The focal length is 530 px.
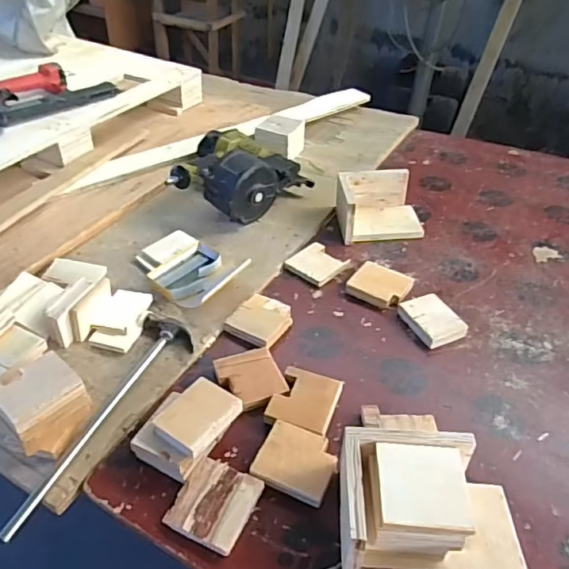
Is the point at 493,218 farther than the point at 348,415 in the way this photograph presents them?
Yes

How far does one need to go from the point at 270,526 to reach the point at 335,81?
220.6cm

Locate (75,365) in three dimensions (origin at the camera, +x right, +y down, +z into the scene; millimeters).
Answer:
(-313, 121, 784)

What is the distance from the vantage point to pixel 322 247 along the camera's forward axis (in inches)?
38.66

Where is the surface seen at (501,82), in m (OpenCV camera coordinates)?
(0.888, -0.824, 2.189)

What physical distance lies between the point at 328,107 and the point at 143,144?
1.667ft

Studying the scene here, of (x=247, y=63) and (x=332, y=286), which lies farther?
(x=247, y=63)

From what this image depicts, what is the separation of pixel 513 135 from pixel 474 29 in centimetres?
46.6

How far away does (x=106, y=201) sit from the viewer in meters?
1.053

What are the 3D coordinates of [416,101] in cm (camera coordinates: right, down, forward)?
(52.1, -72.7, 211.3)

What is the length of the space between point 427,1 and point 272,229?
52.80 inches

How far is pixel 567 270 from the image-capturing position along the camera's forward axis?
0.951 metres

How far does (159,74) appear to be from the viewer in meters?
1.341

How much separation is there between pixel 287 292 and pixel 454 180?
0.507 metres

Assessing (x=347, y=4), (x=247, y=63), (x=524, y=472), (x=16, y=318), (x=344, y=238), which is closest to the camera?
(x=524, y=472)

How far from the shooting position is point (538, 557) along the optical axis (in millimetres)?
580

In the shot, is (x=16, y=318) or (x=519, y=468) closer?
(x=519, y=468)

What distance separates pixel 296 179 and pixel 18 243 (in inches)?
21.61

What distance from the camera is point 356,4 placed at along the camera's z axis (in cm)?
224.2

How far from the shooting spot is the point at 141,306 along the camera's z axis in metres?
0.847

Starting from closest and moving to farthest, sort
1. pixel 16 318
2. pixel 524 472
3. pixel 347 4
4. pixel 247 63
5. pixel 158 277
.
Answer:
1. pixel 524 472
2. pixel 16 318
3. pixel 158 277
4. pixel 347 4
5. pixel 247 63

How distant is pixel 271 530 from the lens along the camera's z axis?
0.596 metres

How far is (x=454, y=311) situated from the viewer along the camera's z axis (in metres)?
0.861
